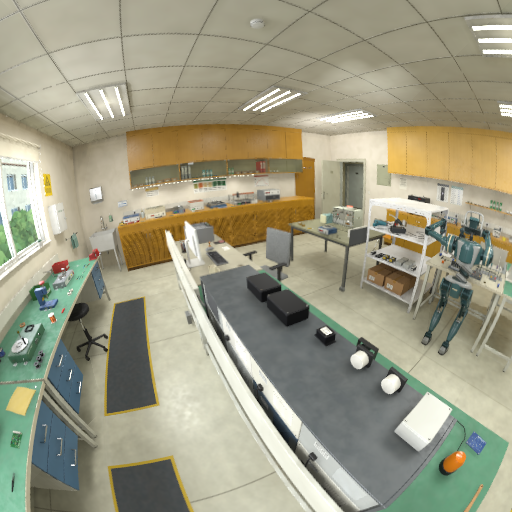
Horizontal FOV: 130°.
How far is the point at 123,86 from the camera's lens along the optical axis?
1.664 meters

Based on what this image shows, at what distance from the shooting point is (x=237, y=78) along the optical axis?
2093 millimetres

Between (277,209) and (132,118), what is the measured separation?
3.783 metres

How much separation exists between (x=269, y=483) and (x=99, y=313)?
313.1 centimetres

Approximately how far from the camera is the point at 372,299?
9.372 feet

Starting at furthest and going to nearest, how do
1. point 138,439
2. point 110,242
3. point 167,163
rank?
1. point 167,163
2. point 110,242
3. point 138,439

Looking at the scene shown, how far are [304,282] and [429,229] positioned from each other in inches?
81.12

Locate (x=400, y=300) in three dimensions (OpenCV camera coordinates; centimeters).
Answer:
(207.8, 64.0, 273.5)

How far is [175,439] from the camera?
1.213m

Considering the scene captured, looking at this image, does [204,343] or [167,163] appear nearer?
[204,343]

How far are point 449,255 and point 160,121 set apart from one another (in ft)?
16.872

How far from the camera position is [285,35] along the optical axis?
46.81 inches

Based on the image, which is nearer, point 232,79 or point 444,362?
point 444,362

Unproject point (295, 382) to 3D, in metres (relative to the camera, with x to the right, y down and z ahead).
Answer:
(0.107, 0.343, 0.538)

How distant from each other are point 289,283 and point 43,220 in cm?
398.3

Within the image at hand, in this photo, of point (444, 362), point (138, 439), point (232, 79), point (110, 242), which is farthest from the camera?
point (110, 242)

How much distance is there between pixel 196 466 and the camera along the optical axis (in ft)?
3.342

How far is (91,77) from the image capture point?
4.103ft

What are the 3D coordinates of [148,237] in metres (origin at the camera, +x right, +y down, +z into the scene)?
(-2.174, -0.374, 4.190)

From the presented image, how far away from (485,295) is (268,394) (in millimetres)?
4278

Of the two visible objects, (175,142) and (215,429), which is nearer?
(215,429)

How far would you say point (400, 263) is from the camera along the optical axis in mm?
2515

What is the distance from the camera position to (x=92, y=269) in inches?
99.42
